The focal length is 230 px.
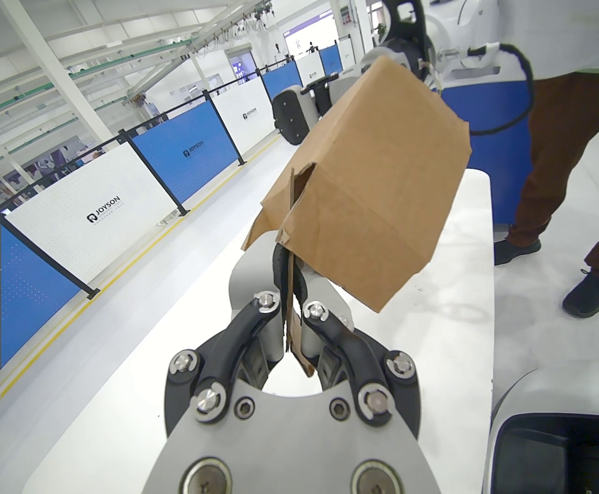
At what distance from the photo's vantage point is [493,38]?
0.680ft

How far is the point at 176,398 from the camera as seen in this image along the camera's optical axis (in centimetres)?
6.2

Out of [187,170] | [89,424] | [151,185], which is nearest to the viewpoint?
[89,424]

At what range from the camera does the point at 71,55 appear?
322.1 cm

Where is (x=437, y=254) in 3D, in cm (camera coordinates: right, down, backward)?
(24.8, 0.4, -37.3)

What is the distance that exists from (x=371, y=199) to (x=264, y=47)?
7195 mm

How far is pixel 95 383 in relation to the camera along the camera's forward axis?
133.8 cm

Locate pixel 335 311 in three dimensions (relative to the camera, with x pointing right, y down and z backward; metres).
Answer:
(0.018, 0.024, -0.090)

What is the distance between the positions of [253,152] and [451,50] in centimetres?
407.8

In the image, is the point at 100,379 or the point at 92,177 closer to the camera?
the point at 100,379

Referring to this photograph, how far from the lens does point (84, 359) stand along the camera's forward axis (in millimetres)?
1550

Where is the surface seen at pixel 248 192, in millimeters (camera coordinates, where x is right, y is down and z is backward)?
(-517, -730, -2712)

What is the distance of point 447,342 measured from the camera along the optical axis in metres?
0.276

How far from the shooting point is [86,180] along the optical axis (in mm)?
2098

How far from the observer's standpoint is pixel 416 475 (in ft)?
0.150

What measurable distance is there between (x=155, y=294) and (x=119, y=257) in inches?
41.77

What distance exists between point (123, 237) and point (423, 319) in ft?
9.605

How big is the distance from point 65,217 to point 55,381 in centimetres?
141.9

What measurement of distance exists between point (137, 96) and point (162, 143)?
2.954 meters

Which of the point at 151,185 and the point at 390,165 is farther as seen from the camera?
the point at 151,185

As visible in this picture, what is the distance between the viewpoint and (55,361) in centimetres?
165.7

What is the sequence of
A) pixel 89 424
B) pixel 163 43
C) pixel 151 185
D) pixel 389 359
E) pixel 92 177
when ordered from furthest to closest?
pixel 163 43 > pixel 151 185 > pixel 92 177 > pixel 89 424 > pixel 389 359
